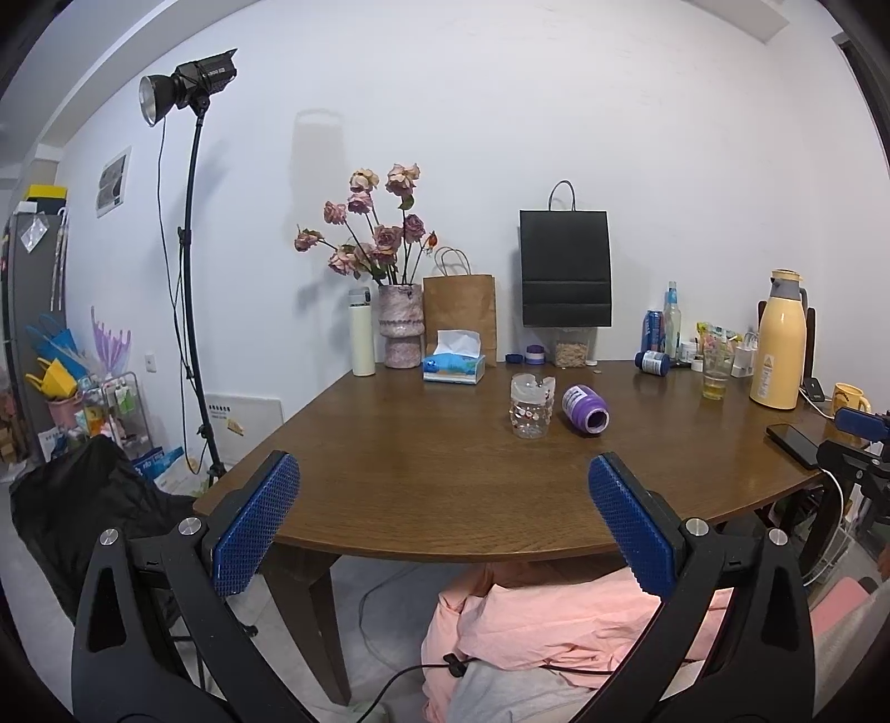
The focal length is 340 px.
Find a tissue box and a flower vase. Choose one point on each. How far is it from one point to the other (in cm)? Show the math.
Tissue box: pixel (440, 367), depth ≈ 82.7 cm
Flower vase: pixel (400, 300), depth ≈ 93.2 cm
Gap in the image plane ≈ 21.3 cm
Depth gap = 93.2 − 82.7 = 10.5 cm
Straight-line distance = √(gap in the image plane² + depth gap²) = √(21.3² + 10.5²) = 23.7 cm
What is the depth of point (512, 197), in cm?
96.2
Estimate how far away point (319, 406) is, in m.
0.67
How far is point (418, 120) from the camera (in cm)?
93.1
